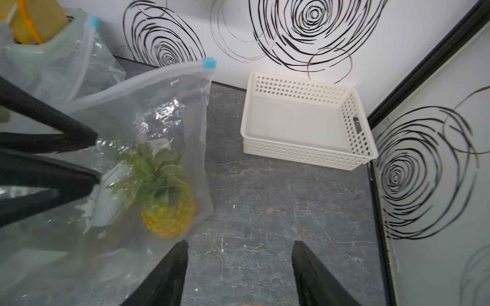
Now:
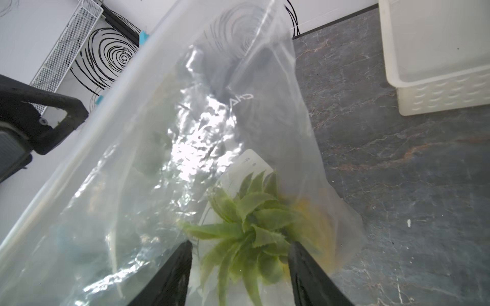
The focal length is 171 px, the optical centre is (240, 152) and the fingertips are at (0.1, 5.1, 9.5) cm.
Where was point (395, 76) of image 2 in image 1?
[243, 131]
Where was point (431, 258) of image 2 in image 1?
[238, 222]
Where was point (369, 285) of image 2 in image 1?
[208, 241]
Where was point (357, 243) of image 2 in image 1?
[208, 216]
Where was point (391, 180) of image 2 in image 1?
[232, 184]
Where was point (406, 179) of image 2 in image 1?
[238, 184]
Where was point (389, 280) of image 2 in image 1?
[219, 237]
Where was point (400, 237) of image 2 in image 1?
[229, 213]
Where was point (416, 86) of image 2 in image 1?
[249, 139]
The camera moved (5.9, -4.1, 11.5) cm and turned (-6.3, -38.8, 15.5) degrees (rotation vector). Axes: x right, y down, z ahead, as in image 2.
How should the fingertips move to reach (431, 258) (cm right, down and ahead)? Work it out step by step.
Same point in image 1: (238, 222)
Lens distortion: small
Corrected for the turn = (238, 222) rotated by (6.3, 38.8, -15.5) degrees = (394, 197)
Shift in y = 197 − 258 = -61 px
Pixels from centre = 197 − 152 = 45 px
Depth = (focal length × move down − pixels from centre × move ahead) / shift = (171 × (-4.1) − 45 × 11.5) / (-61) = (-701.1 − 517.5) / (-61) = -1218.6 / (-61) = 20.0 cm
Right of the camera ≈ 22.5 cm
Down from the camera ≈ 11.6 cm
Offset = (right, down, depth) − fingertips = (22.5, 11.6, 20.0) − (0.1, 5.1, 9.5) = (22.4, 6.5, 10.5) cm
Would closing now pinch that exact spot? no
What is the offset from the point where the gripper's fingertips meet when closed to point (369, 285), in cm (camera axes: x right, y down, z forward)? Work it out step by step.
Same point in image 1: (208, 241)
Lens distortion: small
Corrected for the turn = (208, 241) rotated by (6.3, 38.8, -15.5) degrees = (356, 219)
Shift in y = 219 − 285 = -66 px
Pixels from centre = 219 − 152 = 67 px
Depth = (focal length × move down − pixels from centre × move ahead) / shift = (171 × (-4.1) − 67 × 11.5) / (-66) = (-701.1 − 770.5) / (-66) = -1471.6 / (-66) = 22.3 cm
Right of the camera ≈ 17.0 cm
Down from the camera ≈ 16.3 cm
Offset = (right, down, depth) − fingertips = (17.0, 16.3, 22.3) − (0.1, 5.1, 9.5) = (16.9, 11.2, 12.8) cm
Would closing now pinch that exact spot? no
